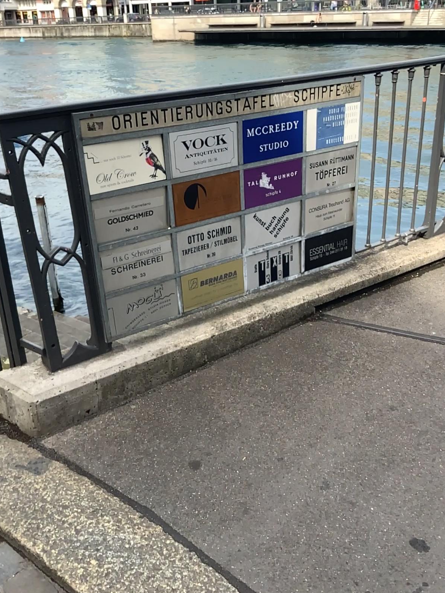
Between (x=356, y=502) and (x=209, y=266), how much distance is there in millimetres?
1167

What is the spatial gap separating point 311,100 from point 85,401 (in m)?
1.61

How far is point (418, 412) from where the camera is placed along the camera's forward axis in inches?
90.8

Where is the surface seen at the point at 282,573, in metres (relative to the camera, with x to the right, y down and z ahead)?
(0.17, 0.79, 1.73)

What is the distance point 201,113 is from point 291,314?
107 cm

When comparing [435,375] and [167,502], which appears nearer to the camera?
[167,502]

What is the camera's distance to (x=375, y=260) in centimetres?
326

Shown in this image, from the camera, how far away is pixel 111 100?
7.16ft

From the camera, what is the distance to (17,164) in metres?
2.07

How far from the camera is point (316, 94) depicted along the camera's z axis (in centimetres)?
265

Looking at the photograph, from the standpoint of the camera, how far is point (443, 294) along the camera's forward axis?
10.3 feet

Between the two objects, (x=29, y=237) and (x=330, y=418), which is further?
(x=330, y=418)

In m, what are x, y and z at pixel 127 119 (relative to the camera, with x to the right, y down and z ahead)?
(-0.35, -0.65, 2.21)

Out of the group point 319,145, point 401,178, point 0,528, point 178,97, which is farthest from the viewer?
point 401,178

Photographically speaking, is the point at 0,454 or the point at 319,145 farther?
the point at 319,145

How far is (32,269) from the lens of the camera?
2196mm

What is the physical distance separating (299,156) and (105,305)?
43.4 inches

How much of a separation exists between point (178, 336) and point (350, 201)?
112 cm

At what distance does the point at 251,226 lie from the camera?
107 inches

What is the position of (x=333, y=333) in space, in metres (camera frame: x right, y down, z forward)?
(0.53, 0.18, 2.88)

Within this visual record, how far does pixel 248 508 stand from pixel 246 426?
42cm

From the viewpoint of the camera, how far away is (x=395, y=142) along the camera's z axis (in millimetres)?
3099

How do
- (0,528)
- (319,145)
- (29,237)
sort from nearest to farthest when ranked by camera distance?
(0,528) < (29,237) < (319,145)
